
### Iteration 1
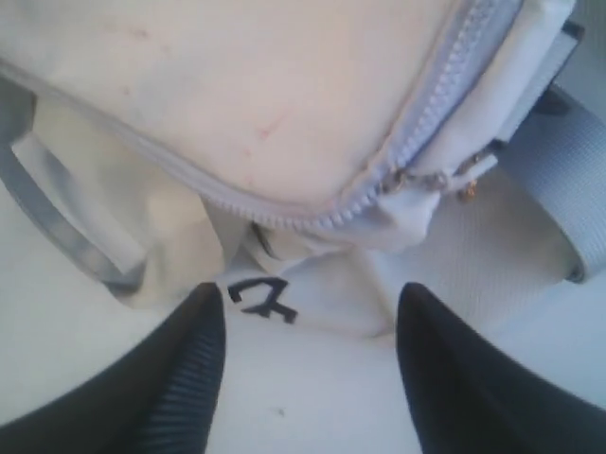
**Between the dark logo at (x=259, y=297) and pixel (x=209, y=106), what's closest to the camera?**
Pixel (x=209, y=106), I think.

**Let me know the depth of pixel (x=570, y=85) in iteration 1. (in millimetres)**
It's 190 millimeters away.

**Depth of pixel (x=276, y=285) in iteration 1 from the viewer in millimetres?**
The camera is 255 millimeters from pixel (x=276, y=285) in iteration 1.


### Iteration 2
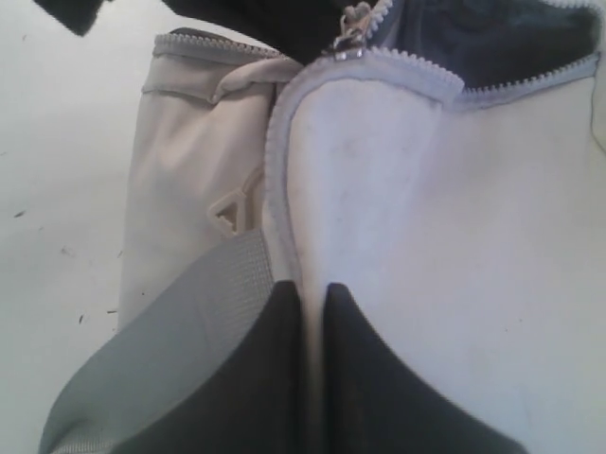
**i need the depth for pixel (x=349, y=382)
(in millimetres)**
75 millimeters or so.


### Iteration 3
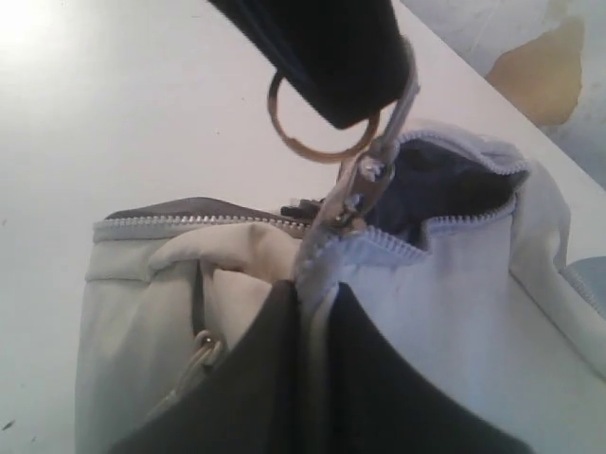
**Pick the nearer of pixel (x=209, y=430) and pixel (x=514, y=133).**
Pixel (x=209, y=430) is closest.

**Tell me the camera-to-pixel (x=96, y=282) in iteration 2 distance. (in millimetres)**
Its depth is about 262 millimeters.

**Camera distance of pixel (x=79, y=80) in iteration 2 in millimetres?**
Its depth is about 316 millimeters.

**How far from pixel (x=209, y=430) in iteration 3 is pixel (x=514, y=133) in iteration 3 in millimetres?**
Best guess: 523 millimeters.

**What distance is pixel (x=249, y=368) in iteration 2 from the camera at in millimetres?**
I'd estimate 79 millimeters.

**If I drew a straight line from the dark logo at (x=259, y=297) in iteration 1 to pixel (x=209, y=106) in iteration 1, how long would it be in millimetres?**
Approximately 131 millimeters.

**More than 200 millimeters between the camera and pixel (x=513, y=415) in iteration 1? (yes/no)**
no

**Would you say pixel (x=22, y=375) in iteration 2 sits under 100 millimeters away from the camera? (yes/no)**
no

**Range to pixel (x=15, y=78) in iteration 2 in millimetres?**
Close to 309 millimeters.

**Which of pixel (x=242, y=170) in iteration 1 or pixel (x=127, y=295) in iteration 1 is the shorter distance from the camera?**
Pixel (x=242, y=170) in iteration 1 is nearer.

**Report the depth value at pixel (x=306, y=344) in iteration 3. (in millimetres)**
Maybe 100 millimeters.

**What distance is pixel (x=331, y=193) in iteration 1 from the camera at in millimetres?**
Close to 142 millimeters.

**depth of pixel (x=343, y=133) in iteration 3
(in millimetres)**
Close to 446 millimeters.

